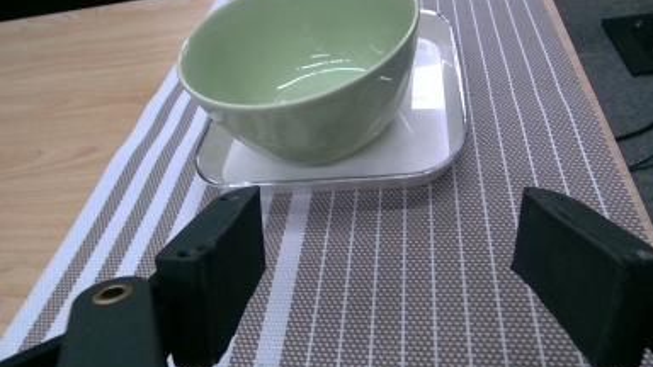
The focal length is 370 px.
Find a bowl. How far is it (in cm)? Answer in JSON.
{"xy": [303, 67], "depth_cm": 24.4}
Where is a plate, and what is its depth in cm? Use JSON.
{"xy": [425, 136], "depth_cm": 20.9}
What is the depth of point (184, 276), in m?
0.067
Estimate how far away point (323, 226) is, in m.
0.188
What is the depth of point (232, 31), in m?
0.213
